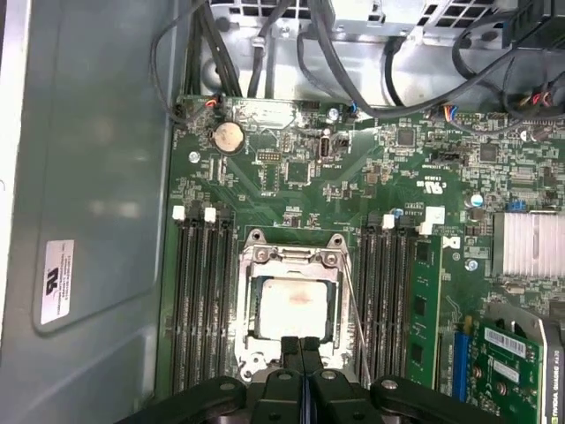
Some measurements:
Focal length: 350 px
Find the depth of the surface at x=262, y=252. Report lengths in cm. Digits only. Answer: 23.4
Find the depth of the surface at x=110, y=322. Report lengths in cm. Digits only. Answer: 17.5
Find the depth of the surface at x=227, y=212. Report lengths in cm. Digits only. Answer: 22.4
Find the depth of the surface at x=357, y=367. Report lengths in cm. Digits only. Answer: 23.4
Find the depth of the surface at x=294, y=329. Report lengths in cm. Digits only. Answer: 22.9
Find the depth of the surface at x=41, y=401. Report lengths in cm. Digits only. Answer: 12.6
